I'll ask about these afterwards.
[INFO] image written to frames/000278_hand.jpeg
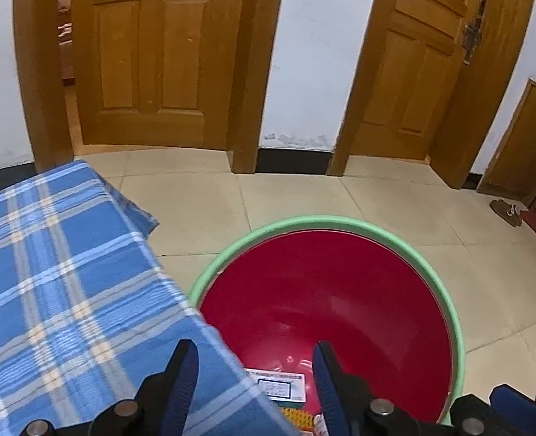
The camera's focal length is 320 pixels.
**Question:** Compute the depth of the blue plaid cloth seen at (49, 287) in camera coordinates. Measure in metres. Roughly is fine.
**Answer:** 0.19 m

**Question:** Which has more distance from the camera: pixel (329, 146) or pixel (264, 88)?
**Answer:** Pixel (329, 146)

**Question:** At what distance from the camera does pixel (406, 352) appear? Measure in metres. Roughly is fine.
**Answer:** 0.29 m

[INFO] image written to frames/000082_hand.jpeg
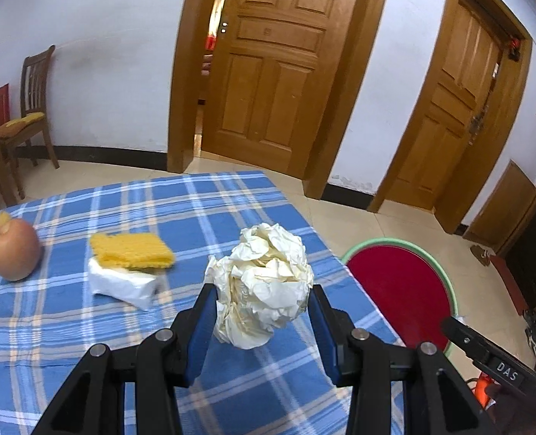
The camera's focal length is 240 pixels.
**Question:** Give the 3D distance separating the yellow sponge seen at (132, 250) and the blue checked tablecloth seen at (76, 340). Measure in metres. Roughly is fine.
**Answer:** 0.11 m

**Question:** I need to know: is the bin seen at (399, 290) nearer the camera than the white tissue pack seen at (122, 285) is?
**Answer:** No

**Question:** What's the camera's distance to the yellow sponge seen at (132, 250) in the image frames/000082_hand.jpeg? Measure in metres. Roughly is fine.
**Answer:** 0.19 m

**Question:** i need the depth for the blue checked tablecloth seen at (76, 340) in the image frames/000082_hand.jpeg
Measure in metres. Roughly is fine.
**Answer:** 0.14 m

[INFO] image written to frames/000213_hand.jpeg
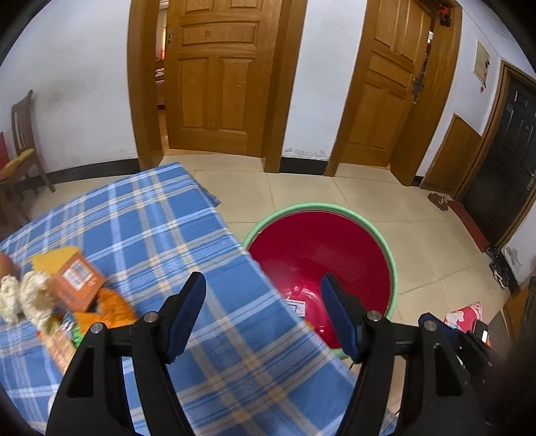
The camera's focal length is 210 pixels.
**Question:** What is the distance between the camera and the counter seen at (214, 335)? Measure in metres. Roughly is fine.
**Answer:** 0.17 m

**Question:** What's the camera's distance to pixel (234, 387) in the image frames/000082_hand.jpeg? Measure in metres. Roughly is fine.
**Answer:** 0.15 m

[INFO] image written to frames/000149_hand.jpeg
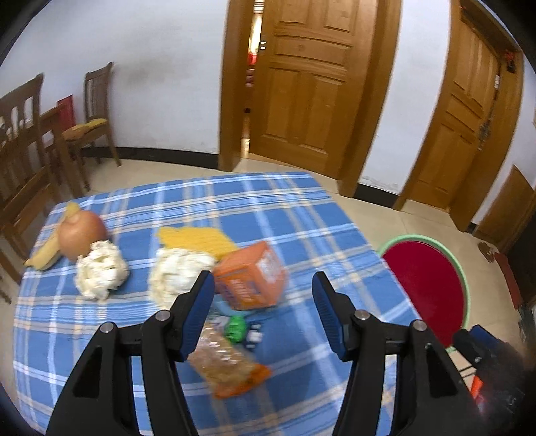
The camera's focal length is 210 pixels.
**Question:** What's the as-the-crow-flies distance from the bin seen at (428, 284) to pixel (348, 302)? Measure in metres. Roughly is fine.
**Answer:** 0.43 m

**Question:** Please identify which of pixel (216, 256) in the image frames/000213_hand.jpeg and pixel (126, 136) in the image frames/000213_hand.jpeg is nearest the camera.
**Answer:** Pixel (216, 256) in the image frames/000213_hand.jpeg

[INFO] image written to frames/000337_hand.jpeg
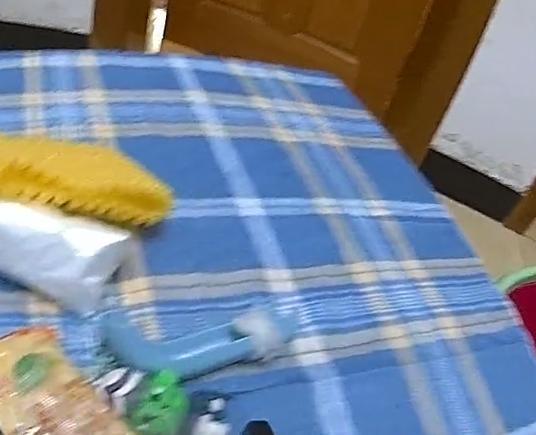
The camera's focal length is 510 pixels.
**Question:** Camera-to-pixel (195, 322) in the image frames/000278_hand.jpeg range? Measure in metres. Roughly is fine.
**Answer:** 0.19 m

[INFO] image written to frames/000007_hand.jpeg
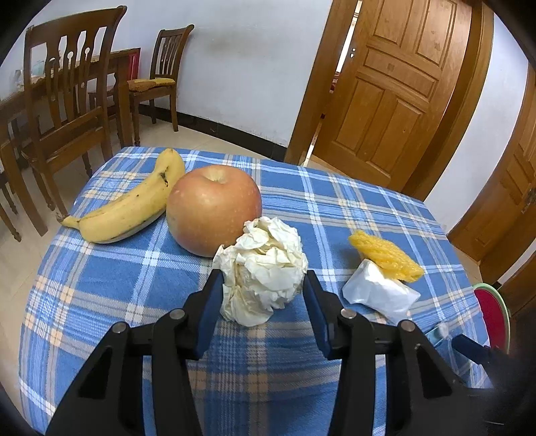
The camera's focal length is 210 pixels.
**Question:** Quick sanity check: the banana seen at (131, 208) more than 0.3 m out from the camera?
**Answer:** No

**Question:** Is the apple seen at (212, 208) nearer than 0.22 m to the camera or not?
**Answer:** Yes

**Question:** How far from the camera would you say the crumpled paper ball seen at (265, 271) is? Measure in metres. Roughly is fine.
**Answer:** 0.10 m

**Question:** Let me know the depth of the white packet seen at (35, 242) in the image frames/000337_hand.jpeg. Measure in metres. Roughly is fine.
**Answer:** 0.17 m

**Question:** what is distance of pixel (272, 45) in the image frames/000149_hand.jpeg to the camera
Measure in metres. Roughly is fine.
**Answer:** 1.07 m

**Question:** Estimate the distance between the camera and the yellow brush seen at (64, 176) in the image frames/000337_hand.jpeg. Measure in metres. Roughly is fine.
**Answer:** 0.18 m

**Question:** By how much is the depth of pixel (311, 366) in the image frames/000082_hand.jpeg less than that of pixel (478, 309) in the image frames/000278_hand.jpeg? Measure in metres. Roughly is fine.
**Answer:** 0.81 m

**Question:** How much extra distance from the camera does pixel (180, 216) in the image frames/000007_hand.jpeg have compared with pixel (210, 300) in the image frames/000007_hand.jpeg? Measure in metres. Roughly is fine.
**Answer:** 0.03 m

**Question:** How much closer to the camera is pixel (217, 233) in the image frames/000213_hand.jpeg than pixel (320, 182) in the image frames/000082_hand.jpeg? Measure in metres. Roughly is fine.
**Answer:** 1.15 m

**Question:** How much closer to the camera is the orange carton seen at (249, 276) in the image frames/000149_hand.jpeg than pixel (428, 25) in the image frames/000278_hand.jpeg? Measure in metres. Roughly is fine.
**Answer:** 1.14 m

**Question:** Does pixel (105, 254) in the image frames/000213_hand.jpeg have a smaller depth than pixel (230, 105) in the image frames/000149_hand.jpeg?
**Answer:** Yes

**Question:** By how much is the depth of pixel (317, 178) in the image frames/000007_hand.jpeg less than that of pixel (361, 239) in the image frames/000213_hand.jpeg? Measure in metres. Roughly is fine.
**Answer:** 0.06 m

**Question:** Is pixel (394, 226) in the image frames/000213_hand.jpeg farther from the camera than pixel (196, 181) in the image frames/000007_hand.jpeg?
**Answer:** Yes

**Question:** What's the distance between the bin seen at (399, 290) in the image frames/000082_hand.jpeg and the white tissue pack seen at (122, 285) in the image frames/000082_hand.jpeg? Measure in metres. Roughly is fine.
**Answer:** 0.47 m

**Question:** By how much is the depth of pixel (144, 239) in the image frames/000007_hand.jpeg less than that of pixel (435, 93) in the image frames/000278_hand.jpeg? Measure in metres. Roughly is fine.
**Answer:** 1.45 m

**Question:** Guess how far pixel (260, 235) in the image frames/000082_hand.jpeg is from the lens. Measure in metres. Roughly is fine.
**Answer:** 0.12 m

